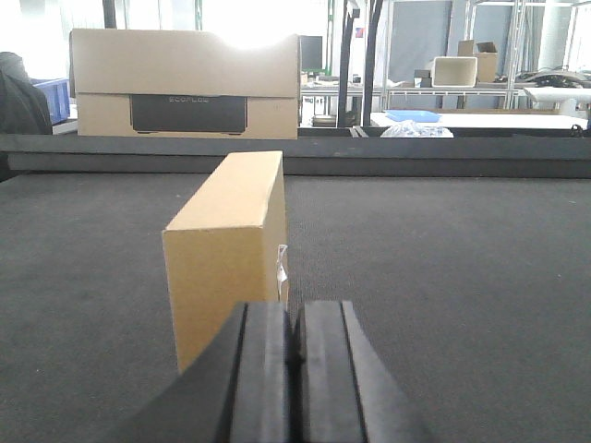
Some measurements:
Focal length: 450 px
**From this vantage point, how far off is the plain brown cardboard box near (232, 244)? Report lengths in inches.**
9.7 in.

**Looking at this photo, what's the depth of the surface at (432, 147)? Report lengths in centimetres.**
99.3 cm.

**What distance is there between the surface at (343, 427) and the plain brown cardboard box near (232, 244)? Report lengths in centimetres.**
17.7 cm.

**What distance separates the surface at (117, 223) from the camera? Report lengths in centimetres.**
68.7 cm.

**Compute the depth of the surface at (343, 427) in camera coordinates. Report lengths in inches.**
2.9 in.

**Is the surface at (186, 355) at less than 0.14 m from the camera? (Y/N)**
N.

